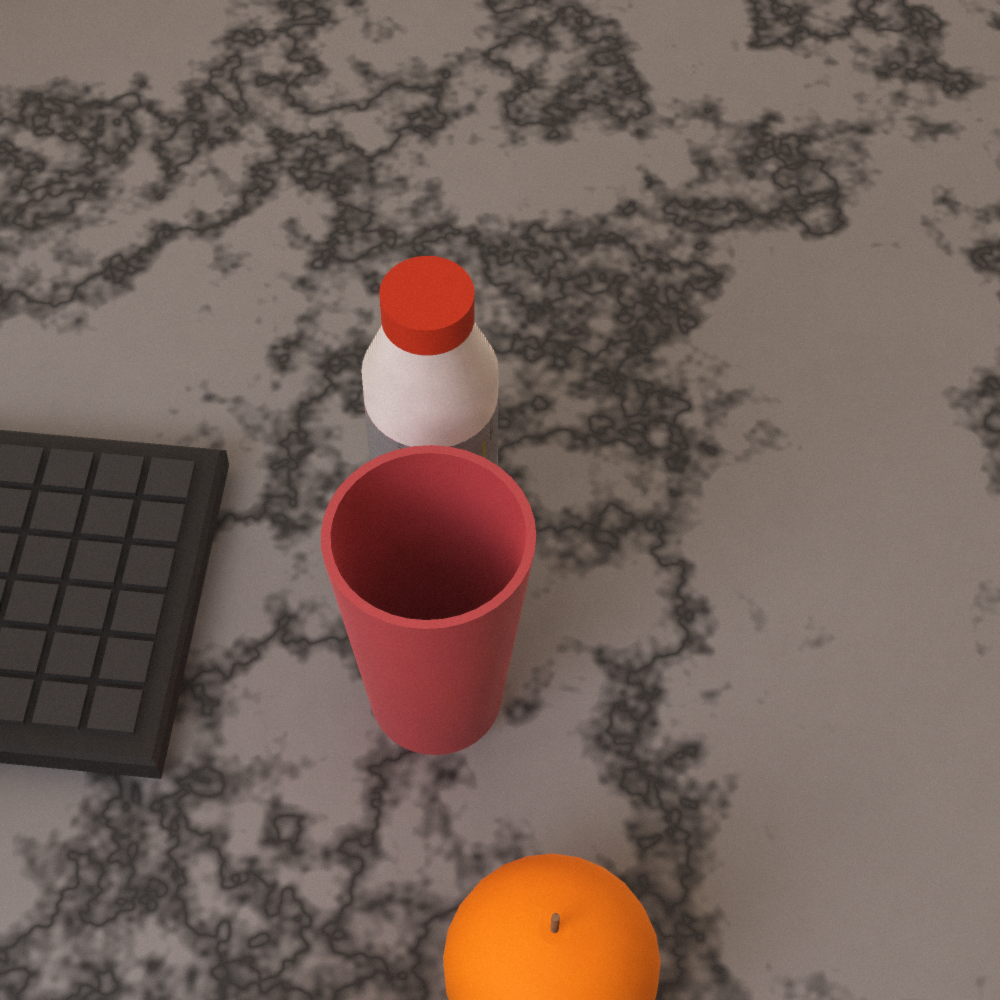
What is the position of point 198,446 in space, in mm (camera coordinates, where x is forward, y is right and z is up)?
(731, -115, 20)

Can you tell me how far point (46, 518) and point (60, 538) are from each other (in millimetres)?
10

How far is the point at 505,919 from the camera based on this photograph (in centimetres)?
56.9

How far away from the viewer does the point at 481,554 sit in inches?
24.87

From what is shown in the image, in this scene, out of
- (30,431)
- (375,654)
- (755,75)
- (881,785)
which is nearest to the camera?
(375,654)

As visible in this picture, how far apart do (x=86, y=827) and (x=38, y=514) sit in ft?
0.39

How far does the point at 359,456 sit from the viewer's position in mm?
729

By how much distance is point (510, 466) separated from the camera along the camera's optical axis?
0.73 m

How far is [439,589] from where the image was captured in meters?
0.66

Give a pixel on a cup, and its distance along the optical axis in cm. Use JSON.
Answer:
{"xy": [430, 566], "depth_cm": 64.6}

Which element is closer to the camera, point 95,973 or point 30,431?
point 95,973

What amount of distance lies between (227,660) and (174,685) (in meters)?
0.03

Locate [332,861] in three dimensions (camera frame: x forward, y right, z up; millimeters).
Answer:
(641, -56, -121)

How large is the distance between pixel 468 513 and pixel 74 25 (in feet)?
1.20

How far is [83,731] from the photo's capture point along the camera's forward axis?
2.135 ft

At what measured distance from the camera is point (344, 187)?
802mm

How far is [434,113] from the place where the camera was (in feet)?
2.71

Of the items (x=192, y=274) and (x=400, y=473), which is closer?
(x=400, y=473)
